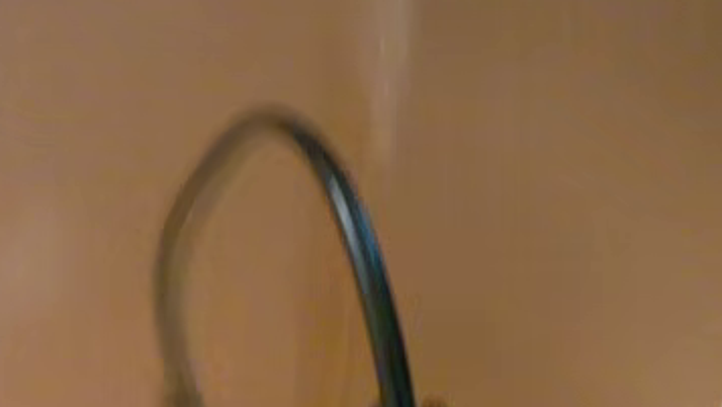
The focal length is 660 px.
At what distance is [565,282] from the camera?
0.414 m

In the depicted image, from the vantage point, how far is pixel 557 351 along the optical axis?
44.9cm

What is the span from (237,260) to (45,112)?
0.107 m

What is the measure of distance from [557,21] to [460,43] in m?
0.052

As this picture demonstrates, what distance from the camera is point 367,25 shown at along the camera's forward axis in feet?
0.928

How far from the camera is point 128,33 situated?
25.5 cm

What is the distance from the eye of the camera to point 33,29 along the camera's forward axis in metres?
0.245

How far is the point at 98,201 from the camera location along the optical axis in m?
0.287

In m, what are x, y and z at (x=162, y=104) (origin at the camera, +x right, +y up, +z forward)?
(-0.079, 0.040, 0.273)

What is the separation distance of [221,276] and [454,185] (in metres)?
0.125

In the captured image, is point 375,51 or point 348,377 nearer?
point 375,51

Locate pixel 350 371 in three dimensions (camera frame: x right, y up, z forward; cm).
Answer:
(-0.5, -9.9, 38.9)

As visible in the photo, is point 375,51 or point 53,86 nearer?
point 53,86

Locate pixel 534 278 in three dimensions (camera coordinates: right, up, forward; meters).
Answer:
(0.109, -0.047, 0.402)

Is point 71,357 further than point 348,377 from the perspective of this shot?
No

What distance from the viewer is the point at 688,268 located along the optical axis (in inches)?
17.74

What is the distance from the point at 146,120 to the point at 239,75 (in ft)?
0.136

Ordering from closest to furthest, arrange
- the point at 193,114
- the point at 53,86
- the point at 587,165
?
the point at 53,86 < the point at 193,114 < the point at 587,165

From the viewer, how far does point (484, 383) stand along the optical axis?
0.442 m

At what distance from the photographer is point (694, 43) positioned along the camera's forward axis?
34.4cm

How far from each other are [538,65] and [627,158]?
9.6cm

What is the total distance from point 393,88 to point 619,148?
152 millimetres

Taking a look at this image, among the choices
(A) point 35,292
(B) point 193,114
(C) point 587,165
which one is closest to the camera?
(B) point 193,114
